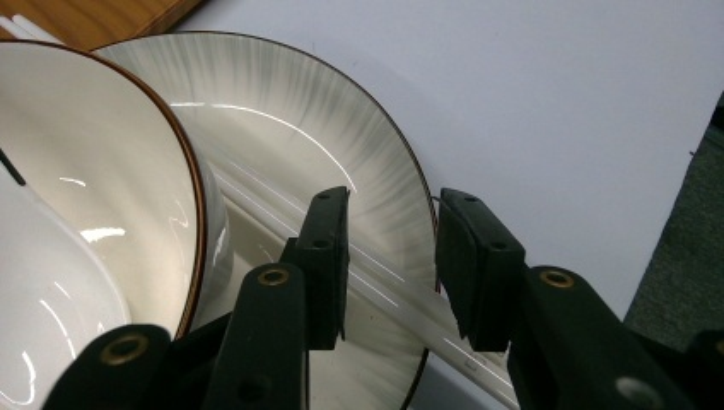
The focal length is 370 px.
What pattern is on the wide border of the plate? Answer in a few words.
Grey streaks radiating outward

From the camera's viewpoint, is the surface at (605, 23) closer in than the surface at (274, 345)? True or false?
False.

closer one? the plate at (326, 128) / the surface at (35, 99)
The surface at (35, 99).

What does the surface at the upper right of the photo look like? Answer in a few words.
A plain, pale, smooth surface

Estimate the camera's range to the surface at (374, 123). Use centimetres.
13.9 cm.

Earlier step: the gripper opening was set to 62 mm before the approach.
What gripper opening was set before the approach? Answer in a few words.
62 mm

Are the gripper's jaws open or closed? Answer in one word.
Open

